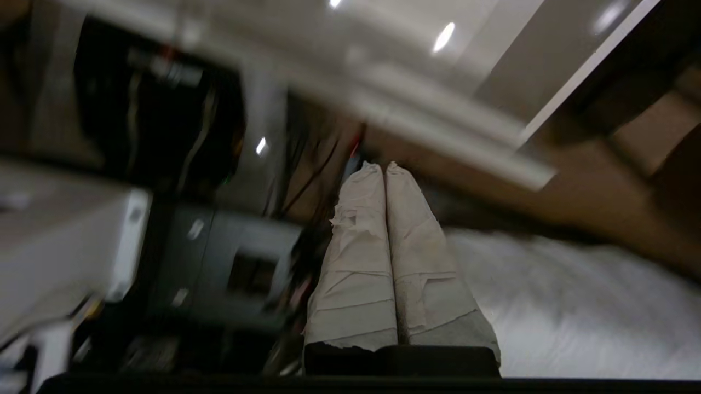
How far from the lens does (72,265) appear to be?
1.040 feet

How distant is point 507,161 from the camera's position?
15.87 inches

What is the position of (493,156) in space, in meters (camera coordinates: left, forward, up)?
(-0.157, 0.397, 0.044)

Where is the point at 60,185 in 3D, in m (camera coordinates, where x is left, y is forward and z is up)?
(0.305, 0.361, 0.010)

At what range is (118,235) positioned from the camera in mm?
381

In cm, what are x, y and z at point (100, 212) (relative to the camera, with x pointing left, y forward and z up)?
(24.3, 33.3, -1.6)

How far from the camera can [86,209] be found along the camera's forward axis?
0.32 metres

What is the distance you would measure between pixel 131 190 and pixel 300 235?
0.20m

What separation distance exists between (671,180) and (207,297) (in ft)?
2.64

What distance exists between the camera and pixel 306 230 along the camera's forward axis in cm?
44.7

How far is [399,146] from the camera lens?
105.3cm

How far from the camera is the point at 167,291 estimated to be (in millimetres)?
433

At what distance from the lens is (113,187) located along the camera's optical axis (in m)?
0.38

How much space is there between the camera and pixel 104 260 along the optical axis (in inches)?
14.54
